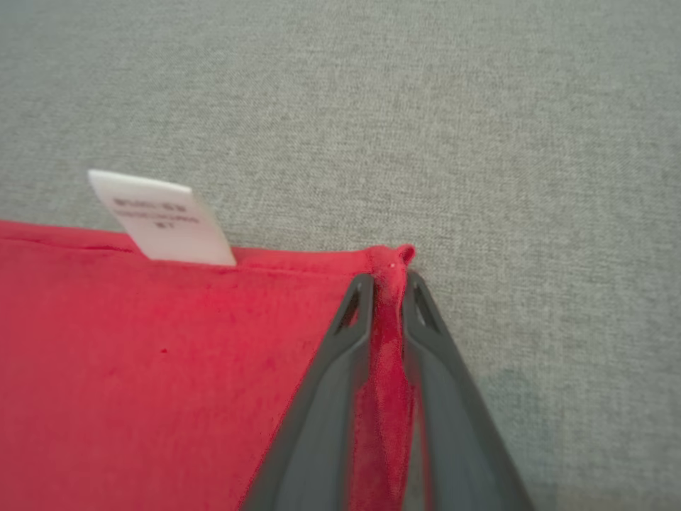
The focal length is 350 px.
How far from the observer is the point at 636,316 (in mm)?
91

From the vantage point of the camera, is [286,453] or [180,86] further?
[180,86]

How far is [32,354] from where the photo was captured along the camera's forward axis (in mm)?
110

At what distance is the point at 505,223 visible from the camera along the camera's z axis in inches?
4.21

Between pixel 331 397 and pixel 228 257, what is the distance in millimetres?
58

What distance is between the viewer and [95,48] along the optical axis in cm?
17.5

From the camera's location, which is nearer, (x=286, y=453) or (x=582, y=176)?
(x=286, y=453)

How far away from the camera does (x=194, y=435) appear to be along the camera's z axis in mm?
94

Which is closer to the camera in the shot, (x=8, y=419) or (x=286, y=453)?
(x=286, y=453)

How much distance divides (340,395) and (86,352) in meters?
0.085

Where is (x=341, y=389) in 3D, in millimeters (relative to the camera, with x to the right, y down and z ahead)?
(0, 26, 67)

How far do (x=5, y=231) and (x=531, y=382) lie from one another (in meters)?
0.178

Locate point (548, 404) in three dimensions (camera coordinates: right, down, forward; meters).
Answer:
(0.054, 0.039, 0.087)

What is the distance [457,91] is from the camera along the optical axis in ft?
0.432

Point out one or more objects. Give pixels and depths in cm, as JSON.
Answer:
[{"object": "red fabric", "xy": [385, 333], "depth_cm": 9.5}, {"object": "white care label", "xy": [160, 220], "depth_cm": 9.3}]

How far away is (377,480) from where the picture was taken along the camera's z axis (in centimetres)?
8.4

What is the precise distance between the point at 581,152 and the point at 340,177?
0.084 meters

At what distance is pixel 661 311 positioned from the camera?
0.298 ft
